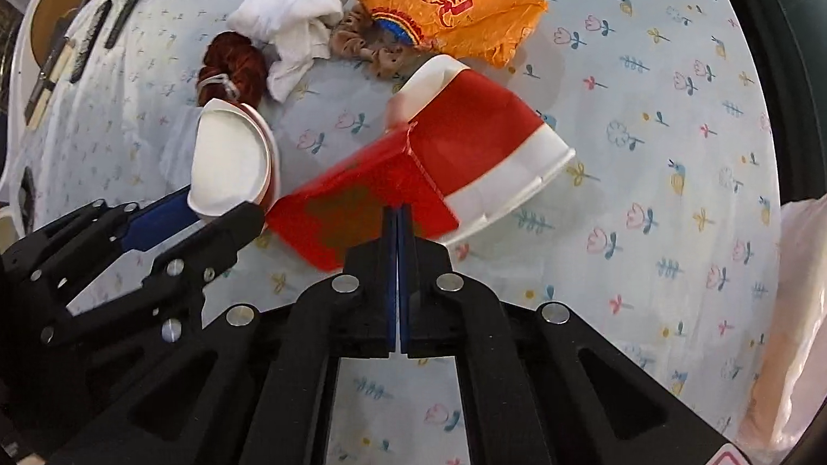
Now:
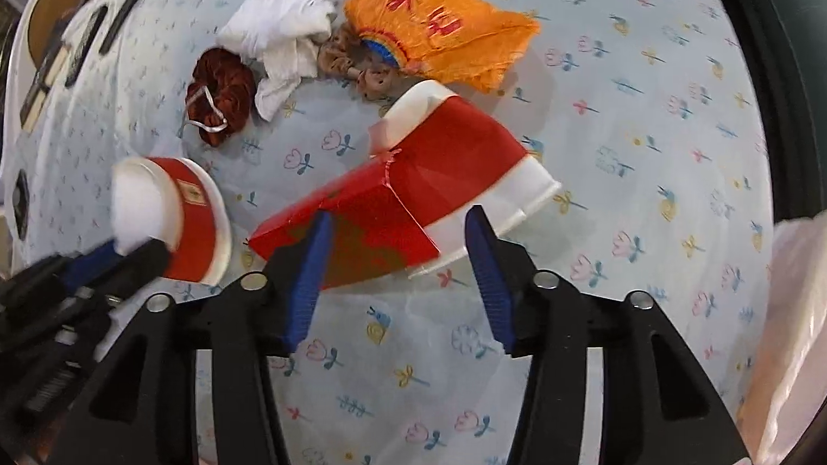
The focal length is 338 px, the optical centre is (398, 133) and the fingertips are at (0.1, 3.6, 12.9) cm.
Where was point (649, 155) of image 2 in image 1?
[658, 130]
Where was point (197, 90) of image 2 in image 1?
[208, 75]
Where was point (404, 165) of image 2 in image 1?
[421, 137]
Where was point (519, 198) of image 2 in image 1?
[537, 166]
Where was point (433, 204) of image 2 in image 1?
[452, 175]
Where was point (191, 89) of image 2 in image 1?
[202, 74]
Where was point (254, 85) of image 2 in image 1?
[266, 68]
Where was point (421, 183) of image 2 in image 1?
[439, 155]
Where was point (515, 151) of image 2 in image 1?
[531, 120]
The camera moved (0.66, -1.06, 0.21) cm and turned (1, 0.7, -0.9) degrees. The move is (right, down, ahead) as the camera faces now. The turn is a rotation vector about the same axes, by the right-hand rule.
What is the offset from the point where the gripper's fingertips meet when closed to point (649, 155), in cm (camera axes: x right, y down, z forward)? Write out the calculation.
Match in image 1: (658, 130)
Lens distortion: too large to triangulate
Depth ~ 17.1 cm
Right of the camera ~ 16.0 cm
Down from the camera ~ 1.4 cm
Offset = (right, down, depth) - fingertips = (16.0, 1.4, 17.1) - (0.1, 3.6, 12.9) = (15.9, -2.2, 4.2) cm
If I closed now, would that point be between the fingertips? no
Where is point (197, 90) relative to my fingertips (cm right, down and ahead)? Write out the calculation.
Match in image 1: (208, 75)
Lens distortion: too large to triangulate
Depth ~ 24.3 cm
Right of the camera ~ -16.7 cm
Down from the camera ~ -3.6 cm
Offset = (right, down, depth) - fingertips = (-16.7, -3.6, 24.3) - (0.1, 3.6, 12.9) = (-16.8, -7.2, 11.4) cm
If I closed now, would that point be between the fingertips? no
